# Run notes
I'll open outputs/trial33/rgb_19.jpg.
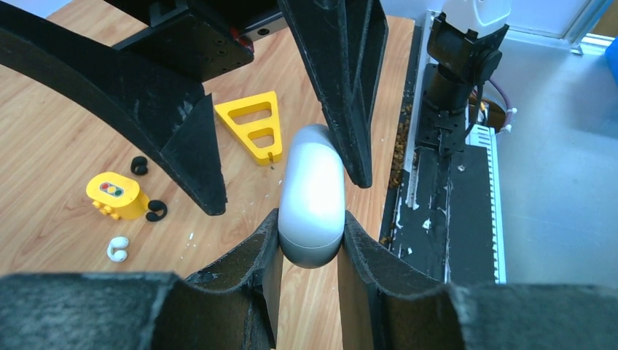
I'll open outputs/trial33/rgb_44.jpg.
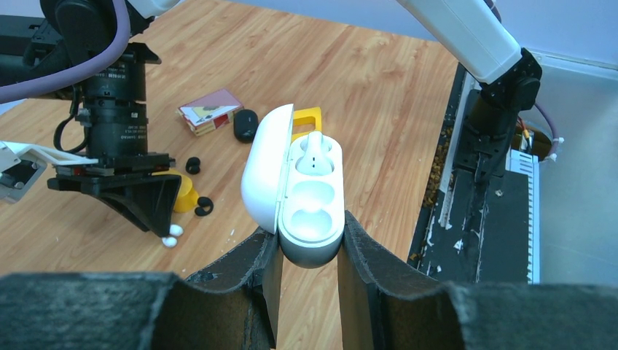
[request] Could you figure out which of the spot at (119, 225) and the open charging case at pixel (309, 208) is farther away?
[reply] My answer is the spot at (119, 225).
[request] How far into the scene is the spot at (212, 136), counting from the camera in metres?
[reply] Close to 0.506 m.
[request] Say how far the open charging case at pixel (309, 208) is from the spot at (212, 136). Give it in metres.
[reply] Looks like 0.431 m.
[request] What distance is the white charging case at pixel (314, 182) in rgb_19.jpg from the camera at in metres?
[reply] Approximately 0.118 m.
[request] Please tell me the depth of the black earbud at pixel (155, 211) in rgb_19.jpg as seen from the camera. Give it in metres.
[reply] Looks like 0.377 m.
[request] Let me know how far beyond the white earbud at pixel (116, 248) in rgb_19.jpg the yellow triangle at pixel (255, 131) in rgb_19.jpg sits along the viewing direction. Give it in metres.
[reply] The yellow triangle at pixel (255, 131) in rgb_19.jpg sits 0.096 m further back.
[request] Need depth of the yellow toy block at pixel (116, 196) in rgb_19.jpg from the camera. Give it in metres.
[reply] Its depth is about 0.353 m.
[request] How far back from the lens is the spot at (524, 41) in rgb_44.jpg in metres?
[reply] Estimated at 0.666 m.
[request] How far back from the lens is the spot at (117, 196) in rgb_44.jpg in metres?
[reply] Close to 0.305 m.
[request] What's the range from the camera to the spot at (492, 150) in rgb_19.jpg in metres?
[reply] I'd say 0.461 m.
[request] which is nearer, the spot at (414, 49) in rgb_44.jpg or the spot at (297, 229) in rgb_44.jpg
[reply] Should be the spot at (297, 229) in rgb_44.jpg.
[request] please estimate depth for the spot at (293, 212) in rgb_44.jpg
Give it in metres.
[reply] Depth: 0.113 m.
